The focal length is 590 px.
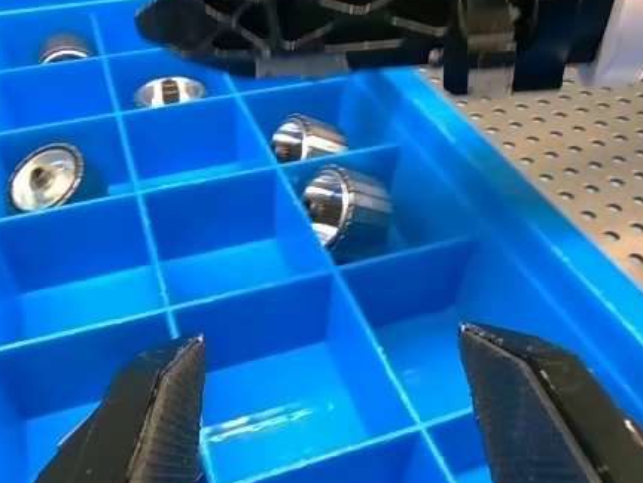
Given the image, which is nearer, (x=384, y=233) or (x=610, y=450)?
(x=610, y=450)

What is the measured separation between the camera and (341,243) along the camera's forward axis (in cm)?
22.1

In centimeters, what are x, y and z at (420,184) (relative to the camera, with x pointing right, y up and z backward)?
(3.9, 2.2, -23.5)

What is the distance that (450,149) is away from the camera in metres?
0.215

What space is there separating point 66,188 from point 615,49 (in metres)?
0.181

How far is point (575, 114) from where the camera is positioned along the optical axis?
36.0cm

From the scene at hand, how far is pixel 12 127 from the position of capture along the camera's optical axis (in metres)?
0.246

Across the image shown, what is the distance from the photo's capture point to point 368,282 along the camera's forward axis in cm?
20.1

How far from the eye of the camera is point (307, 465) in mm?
147

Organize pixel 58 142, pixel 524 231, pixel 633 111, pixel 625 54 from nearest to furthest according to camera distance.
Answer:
pixel 625 54, pixel 524 231, pixel 58 142, pixel 633 111

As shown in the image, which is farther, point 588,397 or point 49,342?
point 49,342

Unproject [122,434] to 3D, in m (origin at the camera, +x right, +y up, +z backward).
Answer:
(-0.024, -0.024, -0.069)

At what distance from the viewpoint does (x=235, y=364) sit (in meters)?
0.205

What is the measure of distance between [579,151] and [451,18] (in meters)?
0.225

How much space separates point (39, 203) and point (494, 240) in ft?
0.534

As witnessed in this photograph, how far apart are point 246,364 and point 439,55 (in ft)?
0.398

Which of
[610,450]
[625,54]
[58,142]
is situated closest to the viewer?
[610,450]

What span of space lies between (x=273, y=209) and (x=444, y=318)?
79 mm

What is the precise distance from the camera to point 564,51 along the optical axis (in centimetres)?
13.9

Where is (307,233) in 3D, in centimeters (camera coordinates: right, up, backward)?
(-0.5, 0.3, -20.9)

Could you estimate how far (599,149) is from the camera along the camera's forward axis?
0.332 m

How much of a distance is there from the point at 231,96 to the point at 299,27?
4.97 inches

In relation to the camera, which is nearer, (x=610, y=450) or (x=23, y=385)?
(x=610, y=450)
